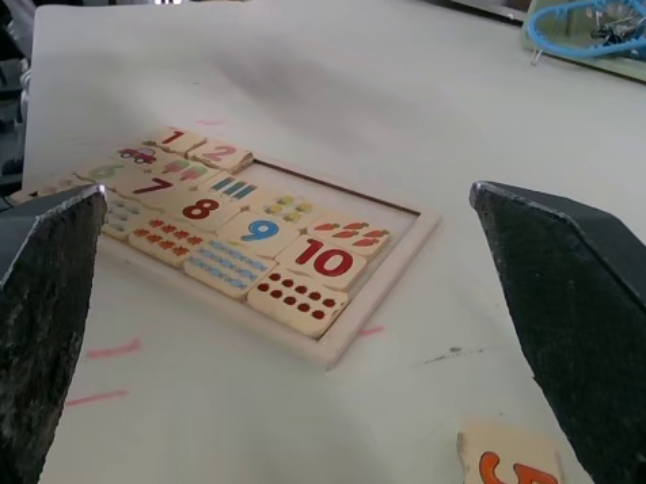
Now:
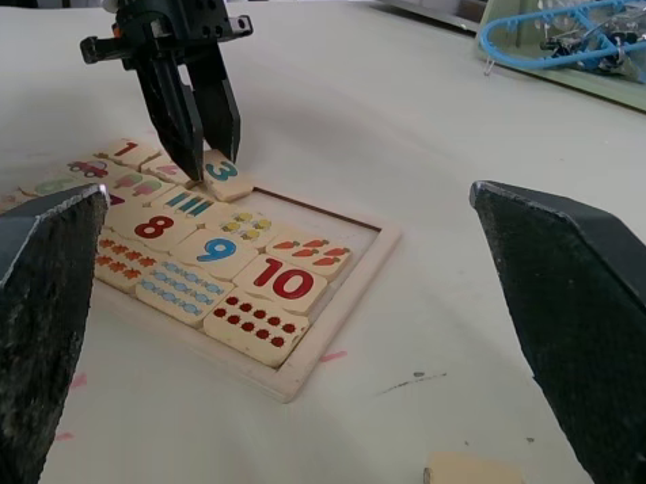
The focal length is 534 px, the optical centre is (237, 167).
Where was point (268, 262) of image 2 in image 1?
[309, 242]
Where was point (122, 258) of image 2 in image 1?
[171, 236]
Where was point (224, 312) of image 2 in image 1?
[267, 287]
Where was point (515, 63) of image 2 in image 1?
[562, 52]
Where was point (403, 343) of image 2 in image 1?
[441, 320]
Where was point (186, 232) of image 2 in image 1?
[231, 214]
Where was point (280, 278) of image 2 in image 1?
[320, 257]
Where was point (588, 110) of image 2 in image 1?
[641, 99]
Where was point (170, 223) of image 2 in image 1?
[215, 205]
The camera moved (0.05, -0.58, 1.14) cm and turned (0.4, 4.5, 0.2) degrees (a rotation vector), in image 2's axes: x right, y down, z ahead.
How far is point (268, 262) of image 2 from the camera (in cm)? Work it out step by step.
Match in image 1: (309, 242)
Lens distortion: small
With the camera's turn undone = (309, 242) rotated by (-0.4, -4.5, -0.2) degrees = (267, 245)
Shift in y = 245 - 262 = -17 px
Pixels from centre = 245 - 167 = 78 px
Depth = (focal length · move down - pixels from centre · move ahead) / shift = (534 · (-0.58) - 78 · 1.14) / (-17) = (-309.72 - 88.92) / (-17) = -398.64 / (-17) = 23.4 cm
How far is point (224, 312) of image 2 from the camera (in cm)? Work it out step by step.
Match in image 1: (267, 287)
Lens distortion: small
With the camera's turn undone = (267, 287) rotated by (-0.4, -4.5, -0.2) degrees = (225, 291)
Shift in y = 291 - 312 = -21 px
Pixels from centre = 291 - 167 = 124 px
Depth = (focal length · move down - pixels from centre · move ahead) / shift = (534 · (-0.58) - 124 · 1.14) / (-21) = (-309.72 - 141.36) / (-21) = -451.08 / (-21) = 21.5 cm
